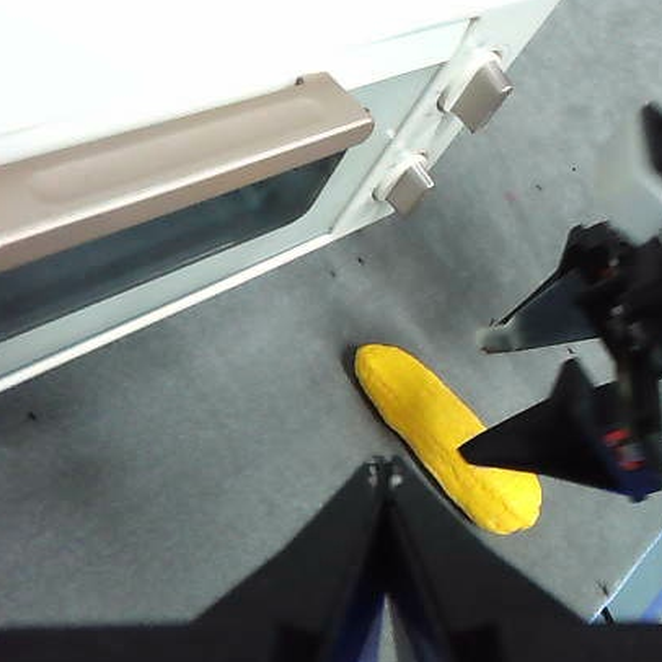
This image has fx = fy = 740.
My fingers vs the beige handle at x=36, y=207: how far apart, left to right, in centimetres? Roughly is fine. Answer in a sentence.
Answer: To line the gripper up with the beige handle at x=36, y=207, it needs to move 9 centimetres to the left.
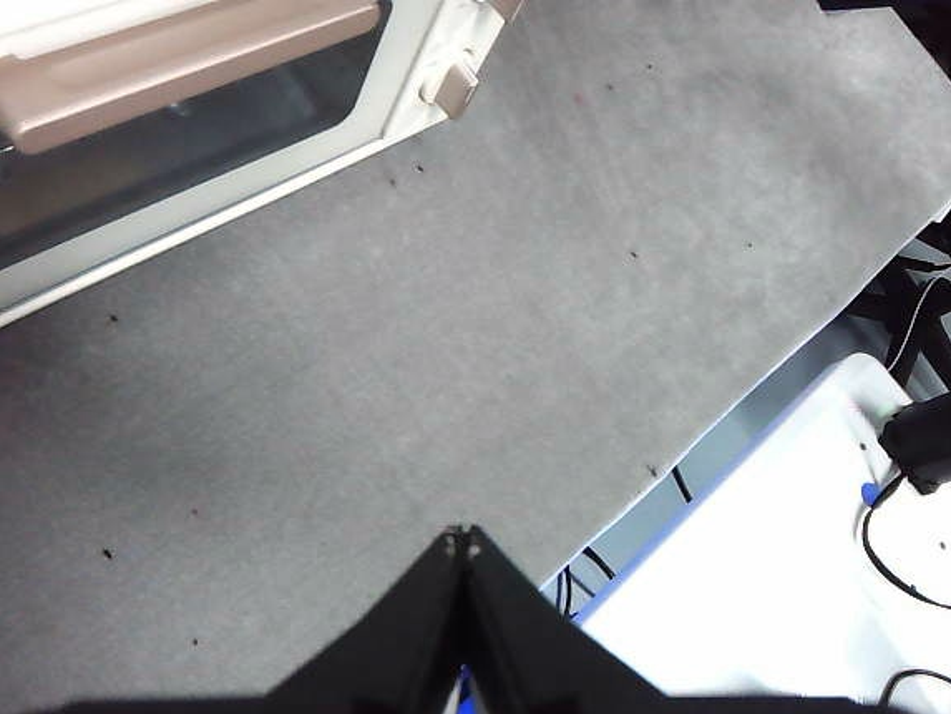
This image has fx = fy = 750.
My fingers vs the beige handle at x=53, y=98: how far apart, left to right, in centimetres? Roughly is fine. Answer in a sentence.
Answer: To line the gripper up with the beige handle at x=53, y=98, it needs to move 12 centimetres to the left.
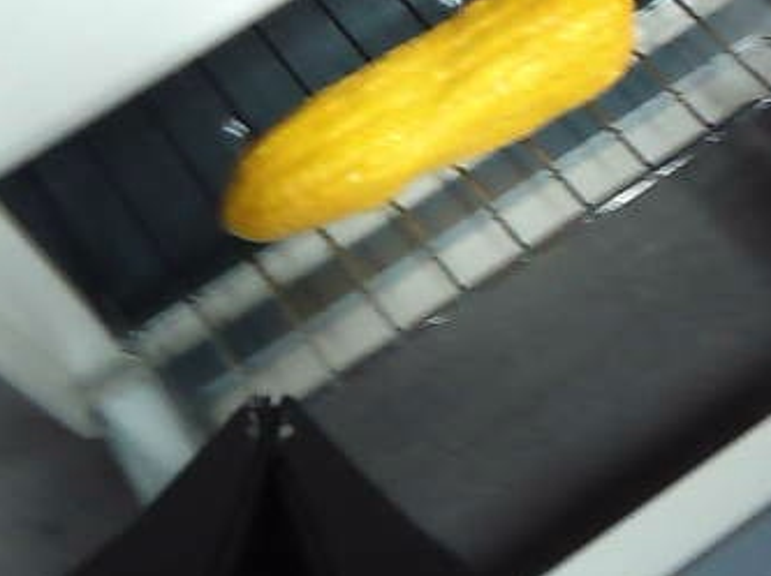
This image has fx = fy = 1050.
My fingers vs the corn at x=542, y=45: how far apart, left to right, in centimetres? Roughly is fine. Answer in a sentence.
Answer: To line the gripper up with the corn at x=542, y=45, it needs to move 7 centimetres to the right.
